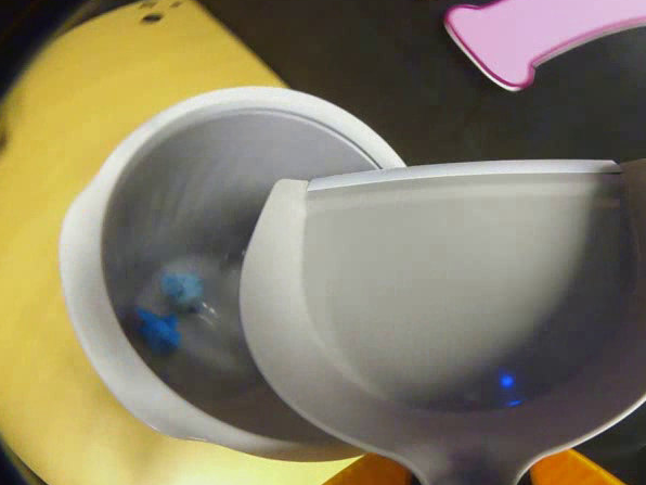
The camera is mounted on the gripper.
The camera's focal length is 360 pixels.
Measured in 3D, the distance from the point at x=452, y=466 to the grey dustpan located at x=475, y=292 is 85 millimetres.
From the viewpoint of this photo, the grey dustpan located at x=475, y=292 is 140 millimetres away.
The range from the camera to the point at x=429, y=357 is 140 millimetres.
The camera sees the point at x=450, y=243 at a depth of 152 millimetres.
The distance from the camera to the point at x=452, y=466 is 86 millimetres.
